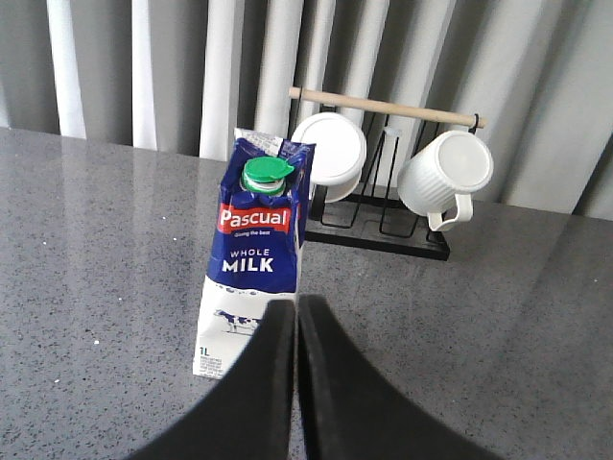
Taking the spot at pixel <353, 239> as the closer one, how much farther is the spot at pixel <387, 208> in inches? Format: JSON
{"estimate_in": 4.2}
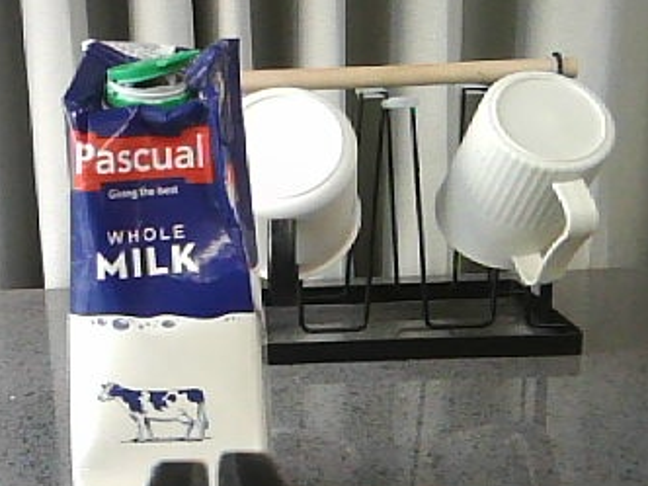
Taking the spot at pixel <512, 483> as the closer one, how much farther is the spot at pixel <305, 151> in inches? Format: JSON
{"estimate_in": 3.9}
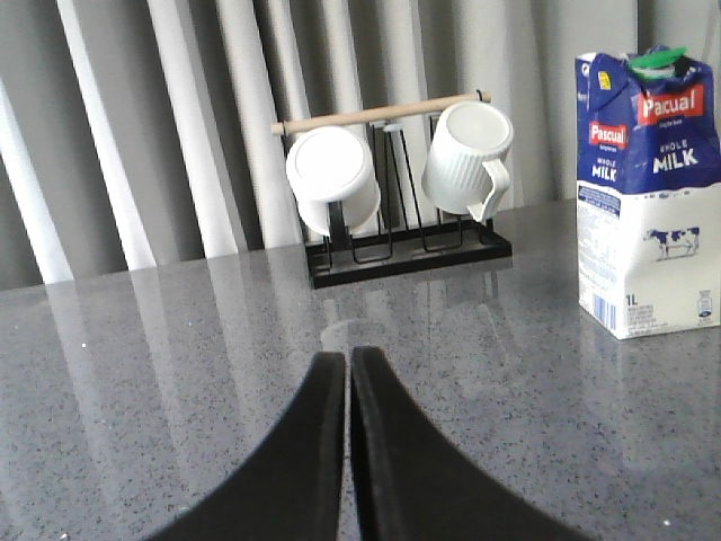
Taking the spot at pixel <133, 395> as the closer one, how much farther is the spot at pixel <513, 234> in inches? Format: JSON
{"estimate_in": 10.0}
